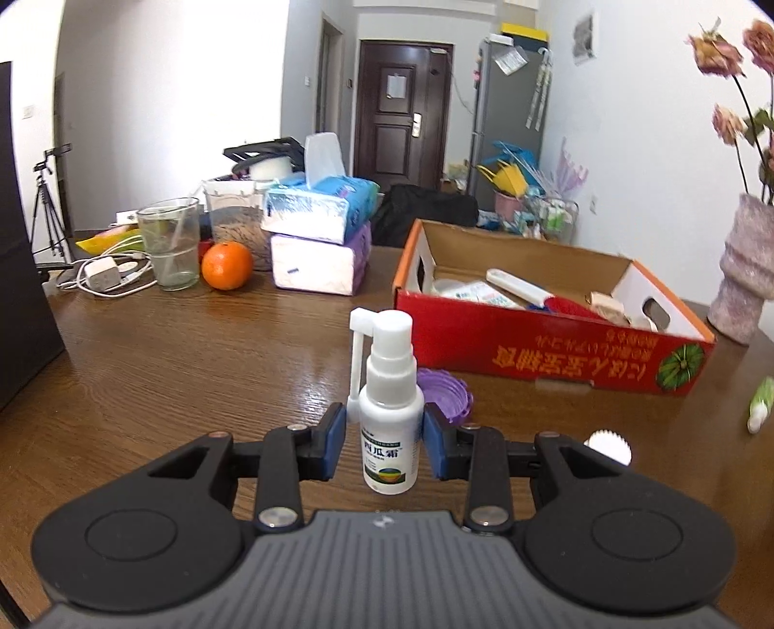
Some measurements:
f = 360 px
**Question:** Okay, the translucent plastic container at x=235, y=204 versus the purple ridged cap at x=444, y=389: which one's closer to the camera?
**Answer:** The nearer one is the purple ridged cap.

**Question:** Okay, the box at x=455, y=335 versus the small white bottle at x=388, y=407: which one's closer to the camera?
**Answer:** The nearer one is the small white bottle.

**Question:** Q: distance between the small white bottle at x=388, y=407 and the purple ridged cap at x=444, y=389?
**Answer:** About 13.1 cm apart.

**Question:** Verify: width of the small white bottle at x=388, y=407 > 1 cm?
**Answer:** Yes.

